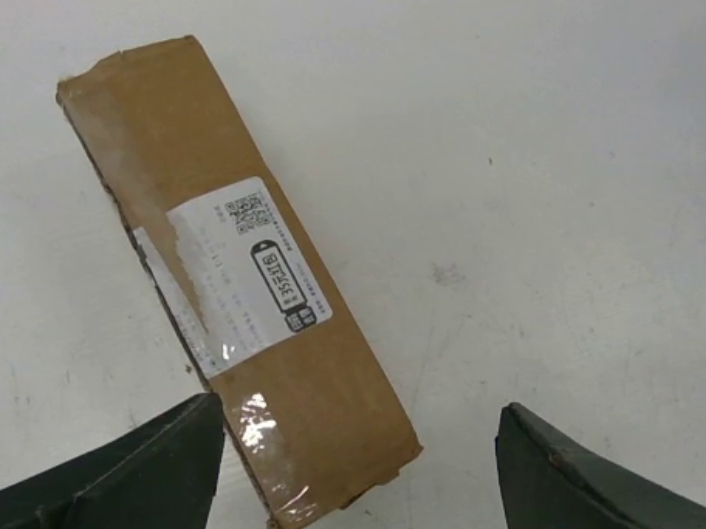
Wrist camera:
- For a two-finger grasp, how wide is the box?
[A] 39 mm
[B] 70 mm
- B
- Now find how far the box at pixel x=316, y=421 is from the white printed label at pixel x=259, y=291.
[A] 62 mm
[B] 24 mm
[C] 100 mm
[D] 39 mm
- A
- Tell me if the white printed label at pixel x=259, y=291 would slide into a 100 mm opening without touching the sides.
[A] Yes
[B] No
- A
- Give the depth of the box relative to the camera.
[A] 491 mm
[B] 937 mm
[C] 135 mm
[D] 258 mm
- D
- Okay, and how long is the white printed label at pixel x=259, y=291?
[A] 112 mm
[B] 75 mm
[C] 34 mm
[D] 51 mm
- B
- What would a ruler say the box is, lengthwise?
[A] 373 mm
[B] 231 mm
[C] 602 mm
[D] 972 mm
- B
